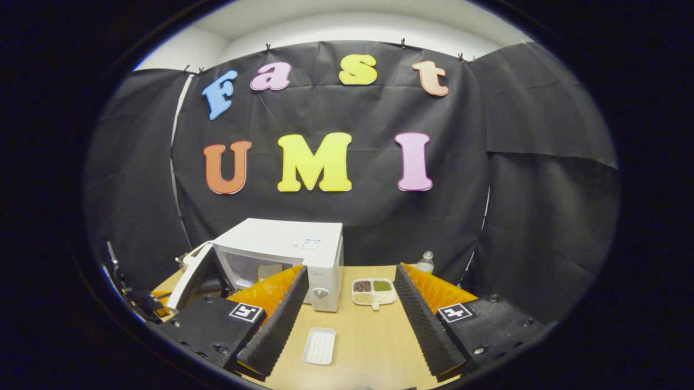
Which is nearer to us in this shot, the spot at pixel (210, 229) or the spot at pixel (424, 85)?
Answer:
spot at pixel (424, 85)
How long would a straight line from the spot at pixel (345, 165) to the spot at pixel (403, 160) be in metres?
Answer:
0.280
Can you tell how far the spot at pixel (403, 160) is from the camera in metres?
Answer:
0.806
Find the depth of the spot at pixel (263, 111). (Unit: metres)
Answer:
0.769
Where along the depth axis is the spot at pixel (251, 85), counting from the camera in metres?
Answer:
0.726
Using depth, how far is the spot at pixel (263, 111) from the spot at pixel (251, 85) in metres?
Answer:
0.241
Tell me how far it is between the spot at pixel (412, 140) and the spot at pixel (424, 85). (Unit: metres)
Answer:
0.387
